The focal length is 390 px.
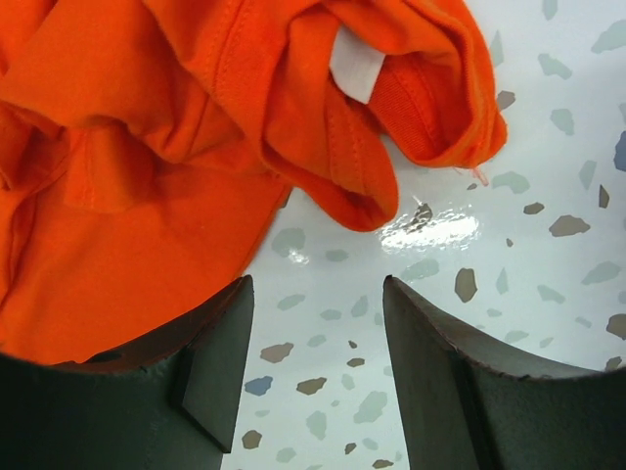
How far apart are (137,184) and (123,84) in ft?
0.163

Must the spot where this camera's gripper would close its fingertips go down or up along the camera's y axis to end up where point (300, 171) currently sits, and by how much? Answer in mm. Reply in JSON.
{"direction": "up", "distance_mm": 47}

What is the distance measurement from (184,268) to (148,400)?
15.6cm

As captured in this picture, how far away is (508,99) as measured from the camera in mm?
185

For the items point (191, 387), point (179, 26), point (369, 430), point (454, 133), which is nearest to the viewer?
point (191, 387)

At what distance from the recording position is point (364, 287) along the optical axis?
215mm

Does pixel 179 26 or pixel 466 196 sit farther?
pixel 466 196

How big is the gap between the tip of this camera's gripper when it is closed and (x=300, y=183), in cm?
4.5

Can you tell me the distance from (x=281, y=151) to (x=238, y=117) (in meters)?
0.020

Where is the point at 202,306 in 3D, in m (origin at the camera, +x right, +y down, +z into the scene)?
(-0.034, 0.019, 0.111)

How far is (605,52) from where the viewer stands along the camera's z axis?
17.9 cm

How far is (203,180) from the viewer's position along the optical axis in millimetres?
194

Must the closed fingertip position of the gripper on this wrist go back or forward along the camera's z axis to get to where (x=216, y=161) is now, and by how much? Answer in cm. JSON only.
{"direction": "forward", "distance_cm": 2.1}

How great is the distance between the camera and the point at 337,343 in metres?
0.225

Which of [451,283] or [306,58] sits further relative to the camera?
[451,283]

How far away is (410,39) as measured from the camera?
0.447 ft

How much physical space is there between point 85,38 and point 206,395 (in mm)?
121

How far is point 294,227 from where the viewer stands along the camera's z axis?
0.205 meters

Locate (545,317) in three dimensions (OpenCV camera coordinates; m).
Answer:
(0.129, 0.044, 0.219)

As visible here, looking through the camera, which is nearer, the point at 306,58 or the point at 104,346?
the point at 306,58

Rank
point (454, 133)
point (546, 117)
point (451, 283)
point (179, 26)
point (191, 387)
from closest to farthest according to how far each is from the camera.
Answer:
point (191, 387)
point (179, 26)
point (454, 133)
point (546, 117)
point (451, 283)

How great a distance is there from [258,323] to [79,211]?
113mm

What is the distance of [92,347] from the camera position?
226 mm

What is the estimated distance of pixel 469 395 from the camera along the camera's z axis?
66 millimetres

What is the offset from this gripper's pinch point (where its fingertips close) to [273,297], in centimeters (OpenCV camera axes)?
(-2.5, 1.4, 6.8)

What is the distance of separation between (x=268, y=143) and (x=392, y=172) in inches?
2.02

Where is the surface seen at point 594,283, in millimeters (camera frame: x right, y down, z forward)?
(153, 24, 212)
